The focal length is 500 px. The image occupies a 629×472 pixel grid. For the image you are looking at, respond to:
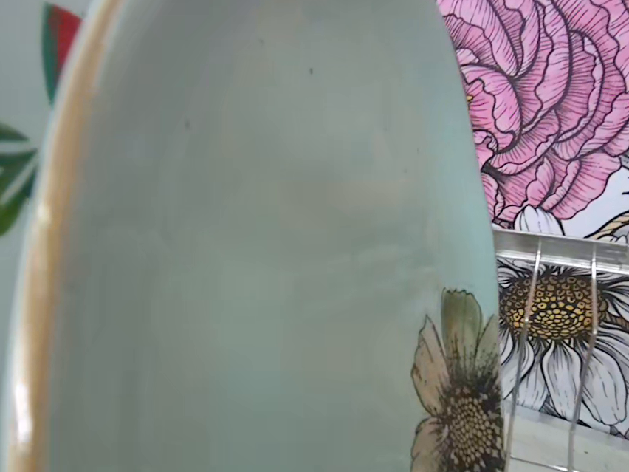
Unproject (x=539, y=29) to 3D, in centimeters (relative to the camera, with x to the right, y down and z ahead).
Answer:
(18.0, -15.0, 41.9)

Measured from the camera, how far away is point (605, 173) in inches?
16.96

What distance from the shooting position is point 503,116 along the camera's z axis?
0.457 m

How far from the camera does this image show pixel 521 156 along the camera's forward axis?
463 mm

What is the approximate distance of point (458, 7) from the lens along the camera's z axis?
44.5 cm

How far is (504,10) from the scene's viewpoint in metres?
0.427

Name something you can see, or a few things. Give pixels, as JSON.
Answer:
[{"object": "aqua plate", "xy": [257, 313]}]

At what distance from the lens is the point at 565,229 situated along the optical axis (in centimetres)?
46.6

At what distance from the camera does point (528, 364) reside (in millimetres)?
545

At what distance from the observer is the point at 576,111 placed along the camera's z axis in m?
0.426

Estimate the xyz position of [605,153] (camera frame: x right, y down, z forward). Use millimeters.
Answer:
(247, -63, 426)
